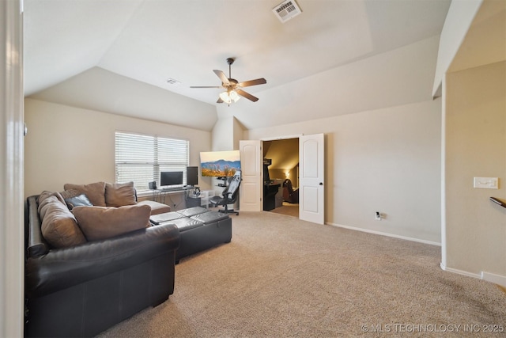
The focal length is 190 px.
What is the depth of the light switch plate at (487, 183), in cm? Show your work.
Opposite edges: (473, 182), (498, 183)
Physical span ≈ 29.0 cm
Apparent span = √((498 - 473)² + (183 - 182)²) = 25 px
Distance from the camera = focal length · physical span / apparent span = 190 · 29.0 / 25 = 220.4 cm
